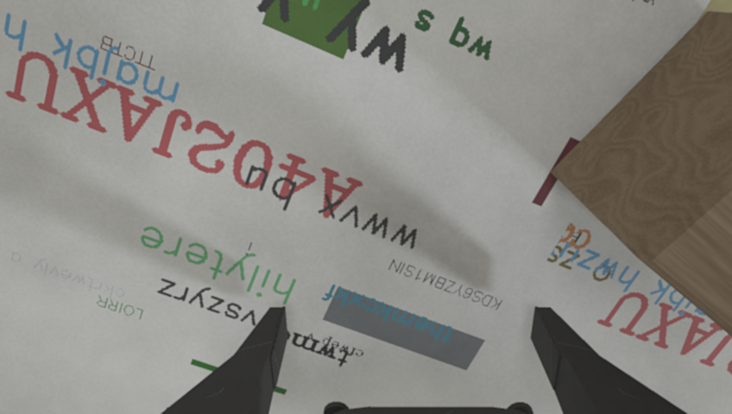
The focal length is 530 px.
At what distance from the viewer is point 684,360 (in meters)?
0.17

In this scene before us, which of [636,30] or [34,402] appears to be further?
[34,402]

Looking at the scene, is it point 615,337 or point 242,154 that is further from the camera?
point 615,337

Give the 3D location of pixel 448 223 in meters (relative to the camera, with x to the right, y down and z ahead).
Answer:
(0.023, 0.005, 0.147)

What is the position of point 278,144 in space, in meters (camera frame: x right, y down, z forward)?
(-0.023, -0.016, 0.138)

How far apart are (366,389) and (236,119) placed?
94 mm

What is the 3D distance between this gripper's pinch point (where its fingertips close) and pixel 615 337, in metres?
0.07

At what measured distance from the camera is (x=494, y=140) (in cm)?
13.8

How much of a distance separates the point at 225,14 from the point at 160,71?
0.072ft

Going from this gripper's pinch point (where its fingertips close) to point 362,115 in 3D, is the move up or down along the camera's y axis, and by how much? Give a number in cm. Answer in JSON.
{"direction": "up", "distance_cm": 5.6}

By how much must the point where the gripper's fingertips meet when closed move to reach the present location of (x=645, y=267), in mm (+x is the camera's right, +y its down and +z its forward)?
(68, -15, 3)

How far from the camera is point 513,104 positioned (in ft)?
0.44

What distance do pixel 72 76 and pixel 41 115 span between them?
0.046 feet

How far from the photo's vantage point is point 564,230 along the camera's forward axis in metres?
0.15

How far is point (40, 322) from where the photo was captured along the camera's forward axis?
159mm

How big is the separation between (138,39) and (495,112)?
0.09m

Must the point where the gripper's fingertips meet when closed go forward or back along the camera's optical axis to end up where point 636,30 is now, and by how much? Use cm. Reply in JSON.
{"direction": "back", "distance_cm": 2.2}

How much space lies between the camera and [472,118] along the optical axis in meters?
0.14

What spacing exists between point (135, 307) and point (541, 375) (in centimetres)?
12.7

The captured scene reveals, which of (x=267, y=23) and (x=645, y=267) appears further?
(x=645, y=267)

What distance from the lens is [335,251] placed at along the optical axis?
150 mm

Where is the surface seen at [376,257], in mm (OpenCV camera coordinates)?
(3, 14, 151)

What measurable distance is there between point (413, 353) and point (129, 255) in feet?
0.29

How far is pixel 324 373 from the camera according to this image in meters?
0.17

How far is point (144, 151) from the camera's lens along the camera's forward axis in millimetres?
139
